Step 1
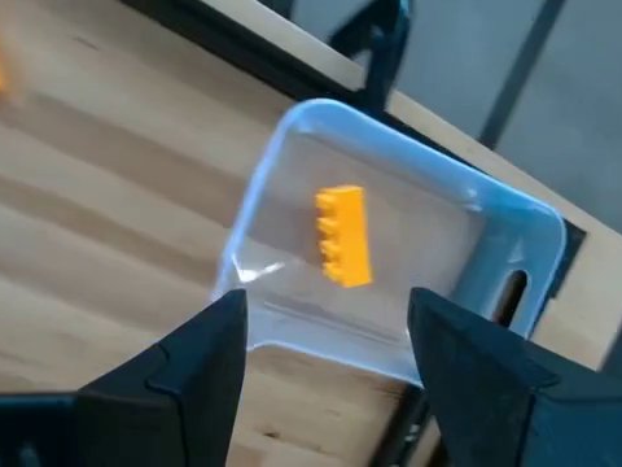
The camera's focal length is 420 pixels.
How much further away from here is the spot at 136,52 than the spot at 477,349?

The spot at 136,52 sits 18.0 centimetres further back.

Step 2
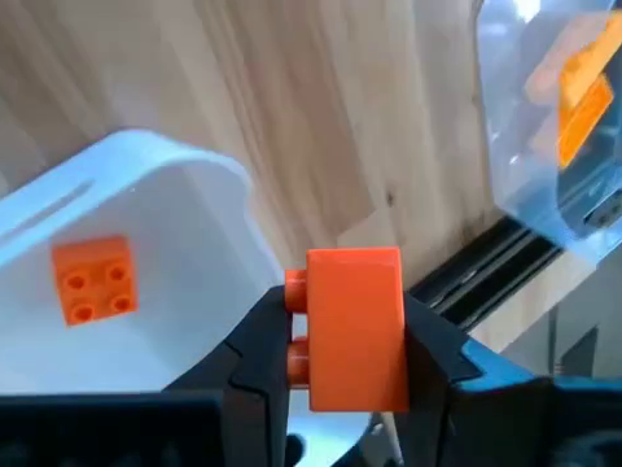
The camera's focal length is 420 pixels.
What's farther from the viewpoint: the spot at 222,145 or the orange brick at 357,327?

Farther: the spot at 222,145

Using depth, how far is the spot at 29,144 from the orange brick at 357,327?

Estimated: 16.0 centimetres.

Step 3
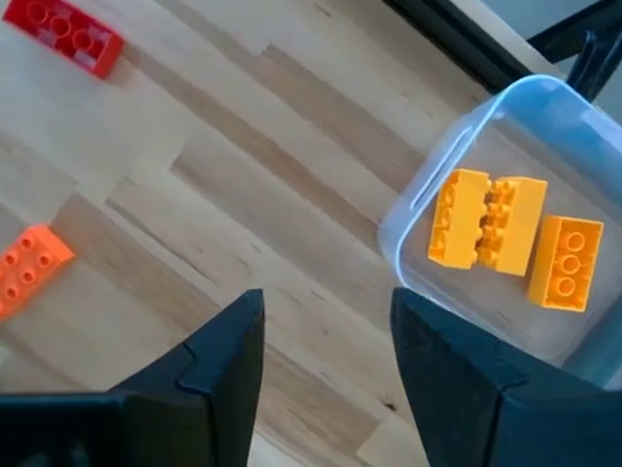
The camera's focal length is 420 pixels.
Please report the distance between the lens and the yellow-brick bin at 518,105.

The depth is 27.7 centimetres.

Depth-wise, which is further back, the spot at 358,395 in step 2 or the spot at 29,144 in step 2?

The spot at 29,144 in step 2 is more distant.

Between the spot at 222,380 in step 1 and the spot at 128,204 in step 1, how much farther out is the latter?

by 18.5 centimetres

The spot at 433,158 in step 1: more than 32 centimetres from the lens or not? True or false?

false

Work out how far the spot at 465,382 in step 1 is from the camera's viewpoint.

About 7.8 centimetres from the camera.

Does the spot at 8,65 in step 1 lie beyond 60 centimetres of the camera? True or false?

false

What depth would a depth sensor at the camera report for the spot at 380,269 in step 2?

Roughly 8.5 centimetres.

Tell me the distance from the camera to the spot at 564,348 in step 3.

Close to 33.6 centimetres.

